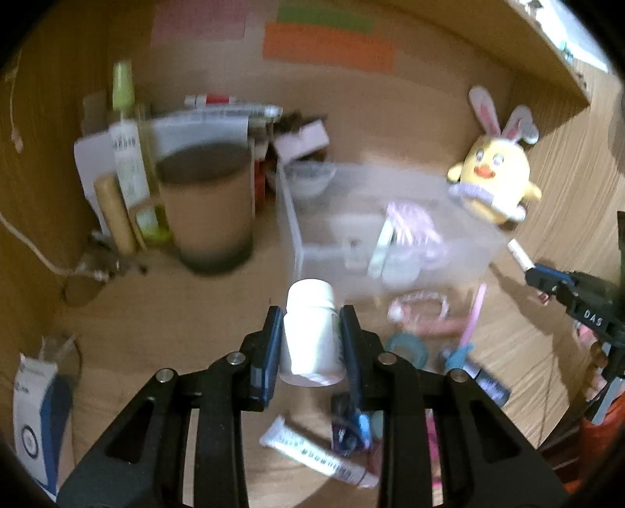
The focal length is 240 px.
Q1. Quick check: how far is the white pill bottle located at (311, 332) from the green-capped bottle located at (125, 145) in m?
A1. Approx. 0.224m

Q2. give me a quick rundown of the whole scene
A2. A cluttered wooden desk or shelf nook, with a black two-finger gripper around a white bottle in the foreground. Behind it are a brown cup, a tall bottle with a green top, a clear plastic bin and a yellow plush toy. Small items like a white tube and pink bits are scattered on the surface, and colored paper notes are stuck on the back panel.

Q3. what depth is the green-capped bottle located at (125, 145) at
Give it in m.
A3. Approx. 0.154m

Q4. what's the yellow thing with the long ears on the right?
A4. a plush chick with bunny ears

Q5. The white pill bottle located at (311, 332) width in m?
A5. Approx. 0.025m

